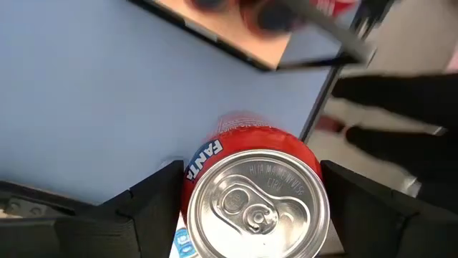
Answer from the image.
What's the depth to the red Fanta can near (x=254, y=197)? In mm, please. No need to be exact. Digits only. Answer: 96
